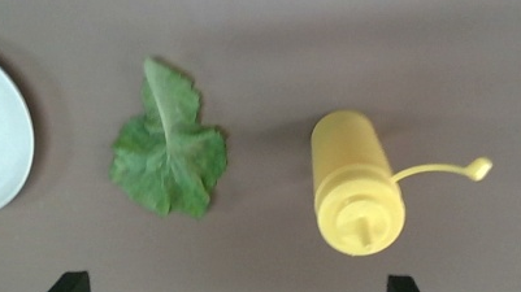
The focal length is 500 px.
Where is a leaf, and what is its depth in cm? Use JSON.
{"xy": [168, 166], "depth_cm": 51.3}
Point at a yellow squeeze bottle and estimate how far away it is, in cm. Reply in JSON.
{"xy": [359, 205], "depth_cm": 34.6}
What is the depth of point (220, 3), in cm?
48.0
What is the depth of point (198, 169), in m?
0.518
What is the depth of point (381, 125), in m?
0.506
